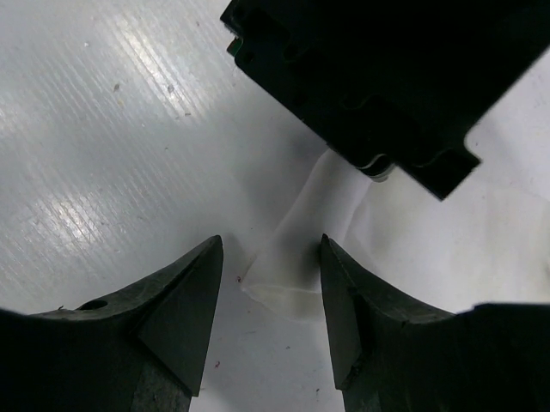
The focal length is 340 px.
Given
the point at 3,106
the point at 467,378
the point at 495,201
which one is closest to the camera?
the point at 467,378

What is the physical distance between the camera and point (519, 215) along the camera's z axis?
21.6 centimetres

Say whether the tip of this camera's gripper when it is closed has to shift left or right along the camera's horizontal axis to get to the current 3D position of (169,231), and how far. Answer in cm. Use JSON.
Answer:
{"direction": "left", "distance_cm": 4.8}

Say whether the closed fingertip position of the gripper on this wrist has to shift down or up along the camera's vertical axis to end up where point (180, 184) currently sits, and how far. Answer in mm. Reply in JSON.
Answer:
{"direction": "up", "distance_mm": 28}

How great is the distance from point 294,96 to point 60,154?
0.392 ft

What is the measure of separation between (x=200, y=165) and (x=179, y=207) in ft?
0.076

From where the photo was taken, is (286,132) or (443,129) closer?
(443,129)

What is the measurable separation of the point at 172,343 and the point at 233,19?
88mm

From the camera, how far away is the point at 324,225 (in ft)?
0.541

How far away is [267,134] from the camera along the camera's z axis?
0.575 feet

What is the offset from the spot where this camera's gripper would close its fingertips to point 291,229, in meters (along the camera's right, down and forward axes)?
(0.010, -0.006, 0.017)

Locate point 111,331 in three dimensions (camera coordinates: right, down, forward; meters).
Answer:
(-0.028, 0.021, 0.055)

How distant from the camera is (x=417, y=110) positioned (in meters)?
0.073

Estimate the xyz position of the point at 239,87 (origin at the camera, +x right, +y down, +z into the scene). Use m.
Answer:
(-0.022, -0.060, 0.172)

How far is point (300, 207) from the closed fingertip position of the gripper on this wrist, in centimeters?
2.8

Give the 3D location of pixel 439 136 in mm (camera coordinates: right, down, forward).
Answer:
(34, -14, 72)

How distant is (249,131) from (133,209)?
0.068m

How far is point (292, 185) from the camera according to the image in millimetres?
178

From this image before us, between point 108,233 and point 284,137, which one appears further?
point 284,137

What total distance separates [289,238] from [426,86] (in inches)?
4.20

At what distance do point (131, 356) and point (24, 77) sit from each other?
0.147 meters

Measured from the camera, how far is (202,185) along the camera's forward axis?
16.6cm

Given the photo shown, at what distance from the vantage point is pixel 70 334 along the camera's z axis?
0.046 m

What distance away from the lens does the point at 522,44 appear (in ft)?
0.213

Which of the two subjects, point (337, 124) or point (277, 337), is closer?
point (337, 124)

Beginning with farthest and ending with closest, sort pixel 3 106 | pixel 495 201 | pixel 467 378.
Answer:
1. pixel 495 201
2. pixel 3 106
3. pixel 467 378

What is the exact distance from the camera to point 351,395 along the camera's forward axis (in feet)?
0.263
